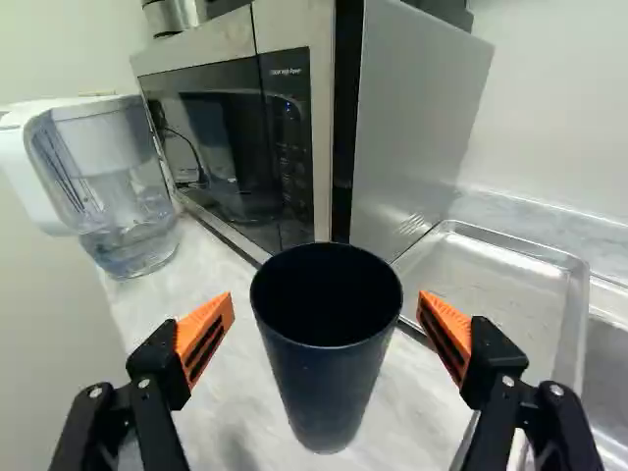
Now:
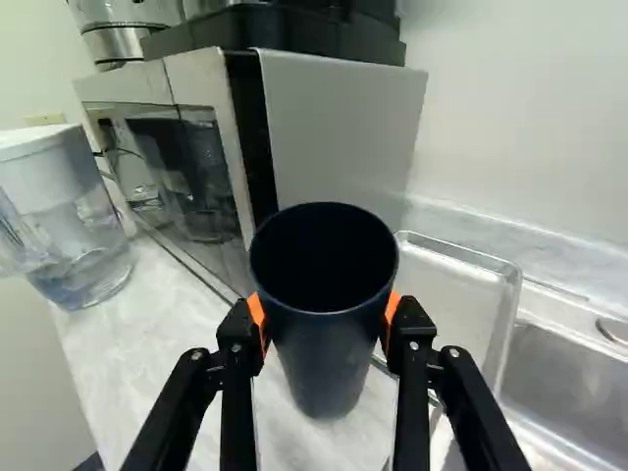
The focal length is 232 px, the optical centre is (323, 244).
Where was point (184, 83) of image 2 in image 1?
[276, 24]
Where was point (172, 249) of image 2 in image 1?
[218, 228]
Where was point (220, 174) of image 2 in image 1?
[298, 129]
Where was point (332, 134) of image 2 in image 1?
[409, 96]
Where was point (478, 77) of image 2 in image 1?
[547, 54]
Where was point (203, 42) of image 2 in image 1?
out of view
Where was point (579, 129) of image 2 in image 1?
out of view
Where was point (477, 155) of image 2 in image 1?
[541, 139]
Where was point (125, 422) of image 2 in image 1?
hidden
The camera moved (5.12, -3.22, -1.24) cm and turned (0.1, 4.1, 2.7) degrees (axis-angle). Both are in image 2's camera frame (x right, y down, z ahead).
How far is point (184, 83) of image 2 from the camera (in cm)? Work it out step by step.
In image 1: (276, 24)
Lens distortion: small
Corrected for the turn = (276, 24) rotated by (-0.1, -4.1, -2.7) degrees = (248, 24)
Disparity in x = 248 - 184 = 64 px
Pixels from centre = 248 - 323 = -75 px
Depth = (focal length × move right - pixels from centre × move ahead) / disparity = (232 × 5.12 - (-75) × (-1.24)) / 64 = (1187.84 - 93) / 64 = 1094.84 / 64 = 17.1 cm
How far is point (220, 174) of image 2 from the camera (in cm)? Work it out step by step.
In image 1: (298, 129)
Lens distortion: small
Corrected for the turn = (298, 129) rotated by (-0.1, -4.1, -2.7) degrees = (276, 130)
Disparity in x = 276 - 220 = 56 px
Pixels from centre = 276 - 323 = -47 px
Depth = (focal length × move right - pixels from centre × move ahead) / disparity = (232 × 5.12 - (-47) × (-1.24)) / 56 = (1187.84 - 58.28) / 56 = 1129.56 / 56 = 20.2 cm
